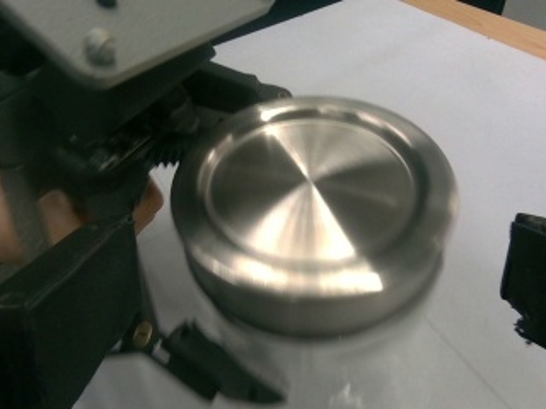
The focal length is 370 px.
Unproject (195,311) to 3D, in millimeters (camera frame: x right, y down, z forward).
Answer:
(-48, 66, 231)

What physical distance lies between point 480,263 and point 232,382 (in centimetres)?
18.8

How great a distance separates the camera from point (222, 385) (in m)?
0.106

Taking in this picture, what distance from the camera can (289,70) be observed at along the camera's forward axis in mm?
402

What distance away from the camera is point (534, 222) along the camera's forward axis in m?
0.080

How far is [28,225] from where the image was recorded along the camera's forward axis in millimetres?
103

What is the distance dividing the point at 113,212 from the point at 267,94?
0.079m

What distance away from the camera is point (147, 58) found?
7.8 cm

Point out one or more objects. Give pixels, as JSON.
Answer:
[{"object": "lid", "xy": [313, 200]}]

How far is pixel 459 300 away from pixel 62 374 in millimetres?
212

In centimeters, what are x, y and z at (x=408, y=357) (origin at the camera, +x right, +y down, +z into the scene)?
(7.3, 8.3, 19.7)

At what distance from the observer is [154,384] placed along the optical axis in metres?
0.205

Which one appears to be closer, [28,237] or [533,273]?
[533,273]

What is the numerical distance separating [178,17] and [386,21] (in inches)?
17.67

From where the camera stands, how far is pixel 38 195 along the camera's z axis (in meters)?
0.113

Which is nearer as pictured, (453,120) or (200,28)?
(200,28)

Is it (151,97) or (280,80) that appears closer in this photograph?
(151,97)

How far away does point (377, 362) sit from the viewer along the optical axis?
0.198 meters
